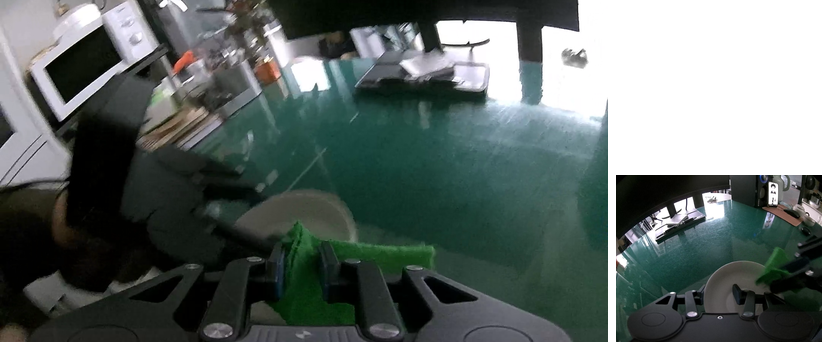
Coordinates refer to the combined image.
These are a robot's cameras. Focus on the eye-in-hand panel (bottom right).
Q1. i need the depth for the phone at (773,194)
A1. 34.7 centimeters.

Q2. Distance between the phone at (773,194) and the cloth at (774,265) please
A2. 49.4 centimeters.

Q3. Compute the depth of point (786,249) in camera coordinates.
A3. 22.4 centimeters.

